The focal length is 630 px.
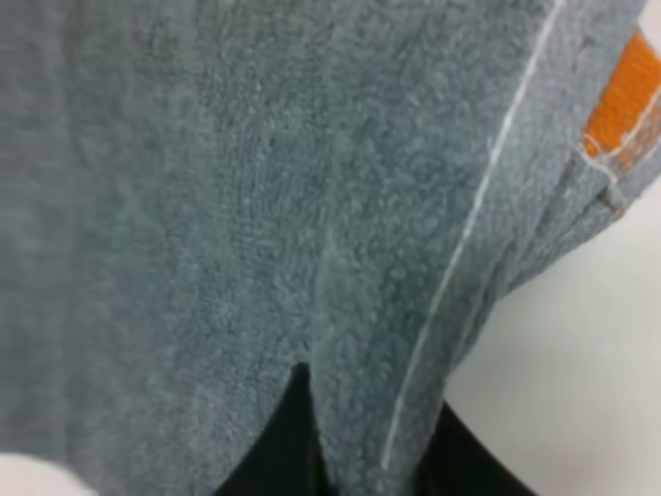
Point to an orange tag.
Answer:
(624, 98)

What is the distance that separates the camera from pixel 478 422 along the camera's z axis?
0.28m
